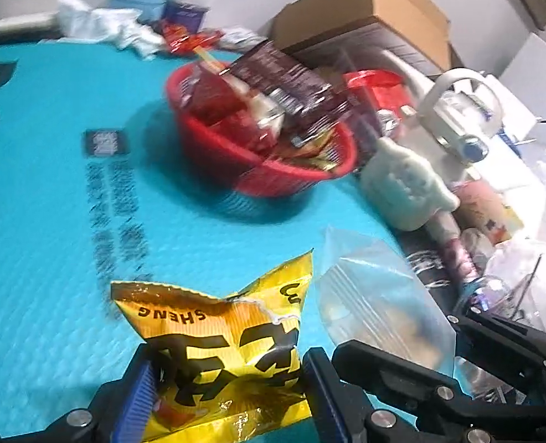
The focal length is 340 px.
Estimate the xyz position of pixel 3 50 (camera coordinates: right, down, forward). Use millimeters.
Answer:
(-335, -244, 299)

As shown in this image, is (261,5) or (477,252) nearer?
(477,252)

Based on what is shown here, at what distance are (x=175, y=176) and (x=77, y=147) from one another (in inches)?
3.48

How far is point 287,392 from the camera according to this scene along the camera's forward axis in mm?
113

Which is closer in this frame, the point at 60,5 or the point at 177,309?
the point at 177,309

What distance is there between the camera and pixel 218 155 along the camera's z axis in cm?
24.0

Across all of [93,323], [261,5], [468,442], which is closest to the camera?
[468,442]

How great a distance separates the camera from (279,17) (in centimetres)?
55.0

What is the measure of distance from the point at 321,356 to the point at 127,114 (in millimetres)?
292

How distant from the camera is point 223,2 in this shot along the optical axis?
0.500 m

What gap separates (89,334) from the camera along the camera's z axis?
0.525ft

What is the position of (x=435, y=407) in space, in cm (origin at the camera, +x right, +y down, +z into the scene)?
(5.9, 6.1, 9.5)

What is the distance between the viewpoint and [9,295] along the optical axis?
0.149 m

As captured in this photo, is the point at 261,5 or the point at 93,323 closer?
the point at 93,323

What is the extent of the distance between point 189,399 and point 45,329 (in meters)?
0.114

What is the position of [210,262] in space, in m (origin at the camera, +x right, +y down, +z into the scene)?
(-0.043, 0.028, 0.230)

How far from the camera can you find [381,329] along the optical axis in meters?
0.134

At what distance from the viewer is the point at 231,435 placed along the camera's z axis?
0.105m

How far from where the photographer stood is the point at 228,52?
1.639 ft

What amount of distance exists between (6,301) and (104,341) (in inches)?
2.57

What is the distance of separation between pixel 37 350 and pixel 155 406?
9.7 cm

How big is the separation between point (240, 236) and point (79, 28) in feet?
1.257

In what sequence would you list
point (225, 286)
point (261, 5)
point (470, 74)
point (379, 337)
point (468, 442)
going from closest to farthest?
point (468, 442) < point (379, 337) < point (225, 286) < point (470, 74) < point (261, 5)
